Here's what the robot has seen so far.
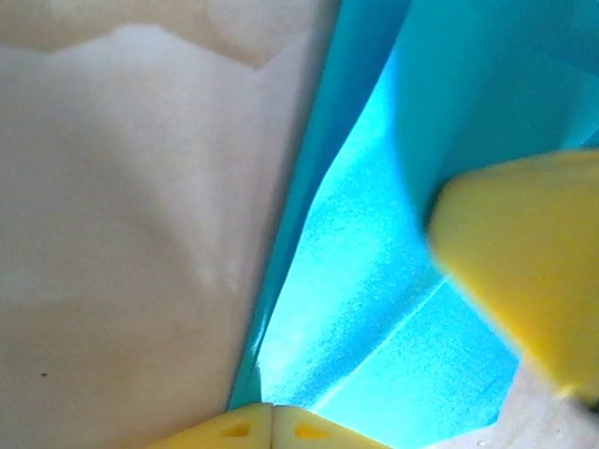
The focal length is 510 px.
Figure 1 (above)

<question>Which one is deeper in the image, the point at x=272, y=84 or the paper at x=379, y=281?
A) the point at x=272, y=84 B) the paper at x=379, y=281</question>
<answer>B)</answer>
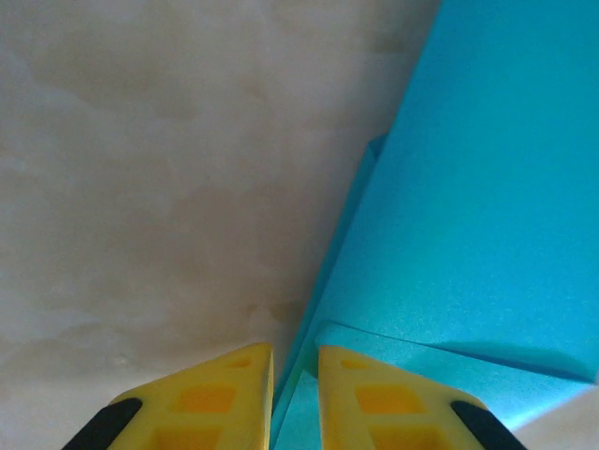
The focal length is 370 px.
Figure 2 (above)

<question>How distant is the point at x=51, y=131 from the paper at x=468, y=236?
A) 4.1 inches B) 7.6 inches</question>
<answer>A)</answer>
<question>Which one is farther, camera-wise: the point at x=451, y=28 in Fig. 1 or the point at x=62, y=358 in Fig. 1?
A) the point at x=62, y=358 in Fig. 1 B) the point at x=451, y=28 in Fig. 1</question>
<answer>B)</answer>
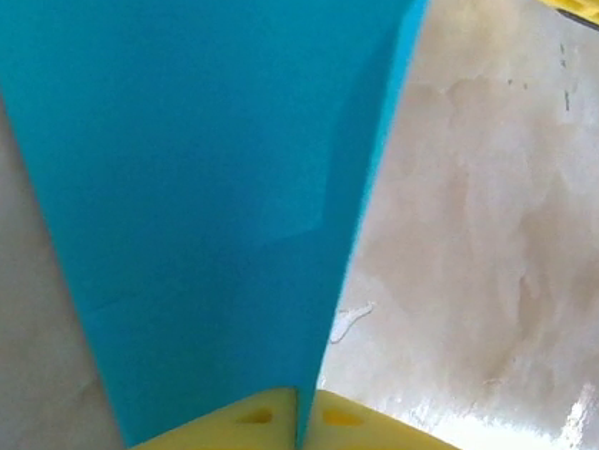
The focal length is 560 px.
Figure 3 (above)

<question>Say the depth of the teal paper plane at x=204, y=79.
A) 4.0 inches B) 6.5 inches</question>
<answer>A)</answer>
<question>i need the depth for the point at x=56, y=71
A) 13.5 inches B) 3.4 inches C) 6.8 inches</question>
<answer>B)</answer>
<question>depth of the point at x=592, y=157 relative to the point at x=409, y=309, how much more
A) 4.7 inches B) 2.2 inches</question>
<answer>B)</answer>
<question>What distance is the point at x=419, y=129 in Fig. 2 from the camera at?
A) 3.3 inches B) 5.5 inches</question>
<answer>A)</answer>
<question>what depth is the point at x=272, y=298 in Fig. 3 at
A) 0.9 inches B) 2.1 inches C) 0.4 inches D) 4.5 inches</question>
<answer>D)</answer>
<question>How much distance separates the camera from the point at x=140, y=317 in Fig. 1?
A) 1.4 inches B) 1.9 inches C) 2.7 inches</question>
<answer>C)</answer>
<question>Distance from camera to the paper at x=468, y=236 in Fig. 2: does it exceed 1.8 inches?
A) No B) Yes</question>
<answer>B)</answer>
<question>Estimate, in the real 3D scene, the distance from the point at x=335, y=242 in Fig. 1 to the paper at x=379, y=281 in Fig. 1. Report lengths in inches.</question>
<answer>0.6 inches</answer>
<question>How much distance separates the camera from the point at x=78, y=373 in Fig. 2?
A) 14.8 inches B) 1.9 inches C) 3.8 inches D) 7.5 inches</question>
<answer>C)</answer>
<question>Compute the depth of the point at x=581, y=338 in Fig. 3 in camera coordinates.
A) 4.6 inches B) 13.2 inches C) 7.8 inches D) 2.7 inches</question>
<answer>C)</answer>
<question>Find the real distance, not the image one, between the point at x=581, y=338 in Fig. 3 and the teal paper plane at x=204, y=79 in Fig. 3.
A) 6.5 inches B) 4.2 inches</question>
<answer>A)</answer>
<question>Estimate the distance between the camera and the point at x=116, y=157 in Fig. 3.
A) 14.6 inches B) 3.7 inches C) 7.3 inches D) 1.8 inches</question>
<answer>B)</answer>
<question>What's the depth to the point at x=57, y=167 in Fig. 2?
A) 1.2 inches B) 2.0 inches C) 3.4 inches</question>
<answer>C)</answer>
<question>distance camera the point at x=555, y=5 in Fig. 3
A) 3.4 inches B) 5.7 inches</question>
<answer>B)</answer>
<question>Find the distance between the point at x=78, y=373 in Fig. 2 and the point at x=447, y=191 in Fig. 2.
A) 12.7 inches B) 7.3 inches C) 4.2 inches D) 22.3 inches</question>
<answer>C)</answer>
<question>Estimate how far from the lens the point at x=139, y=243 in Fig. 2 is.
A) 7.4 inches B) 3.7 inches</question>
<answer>B)</answer>
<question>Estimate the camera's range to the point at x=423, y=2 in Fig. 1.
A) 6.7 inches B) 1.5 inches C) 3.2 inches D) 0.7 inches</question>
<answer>C)</answer>
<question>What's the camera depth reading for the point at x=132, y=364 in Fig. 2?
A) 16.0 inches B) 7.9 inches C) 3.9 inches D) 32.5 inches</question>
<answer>C)</answer>
